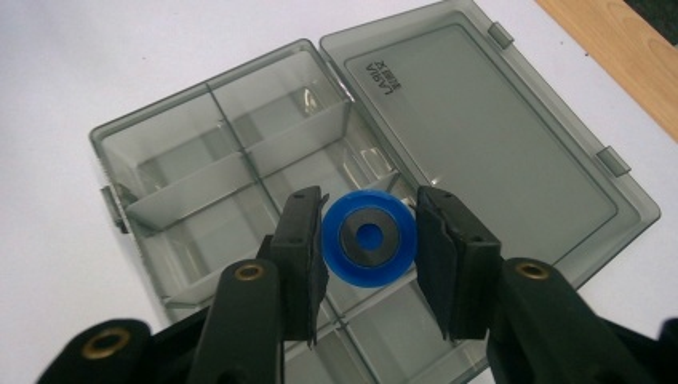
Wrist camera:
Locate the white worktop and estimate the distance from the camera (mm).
x=96, y=55, 242 mm
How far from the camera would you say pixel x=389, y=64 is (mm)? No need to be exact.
241
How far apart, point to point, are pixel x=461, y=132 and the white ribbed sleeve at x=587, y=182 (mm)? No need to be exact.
not in this picture
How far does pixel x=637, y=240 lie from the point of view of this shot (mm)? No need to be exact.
221
